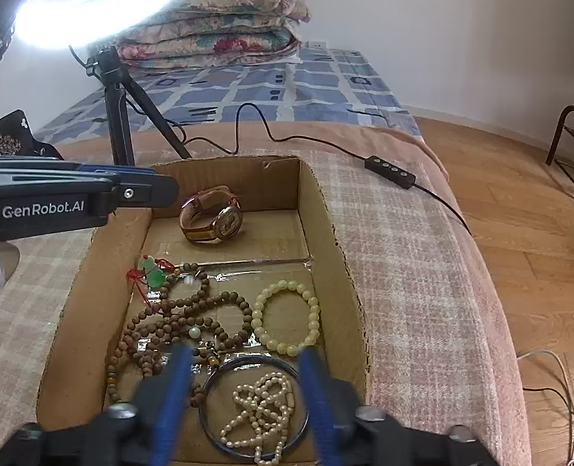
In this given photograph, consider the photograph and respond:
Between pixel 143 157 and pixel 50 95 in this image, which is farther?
pixel 50 95

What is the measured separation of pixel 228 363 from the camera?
0.196 metres

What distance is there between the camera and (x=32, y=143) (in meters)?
0.325

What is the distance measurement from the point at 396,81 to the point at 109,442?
5.600 feet

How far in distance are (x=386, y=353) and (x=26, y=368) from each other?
0.949 ft

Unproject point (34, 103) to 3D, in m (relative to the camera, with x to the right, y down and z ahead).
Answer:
(-0.732, -0.425, 0.692)

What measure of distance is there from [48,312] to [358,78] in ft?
3.156

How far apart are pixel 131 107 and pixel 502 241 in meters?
1.082

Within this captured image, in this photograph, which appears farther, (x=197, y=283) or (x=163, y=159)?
(x=163, y=159)

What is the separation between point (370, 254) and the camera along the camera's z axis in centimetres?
28.7

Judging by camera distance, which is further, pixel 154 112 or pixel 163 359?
pixel 154 112

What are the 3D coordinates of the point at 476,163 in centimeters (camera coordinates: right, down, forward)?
(80.7, -30.8, 116.9)

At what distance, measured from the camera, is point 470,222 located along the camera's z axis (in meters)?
0.869

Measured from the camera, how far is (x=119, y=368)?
18.9cm

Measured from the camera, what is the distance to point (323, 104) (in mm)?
646

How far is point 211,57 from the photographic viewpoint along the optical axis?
979 mm

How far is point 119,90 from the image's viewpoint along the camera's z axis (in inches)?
11.68
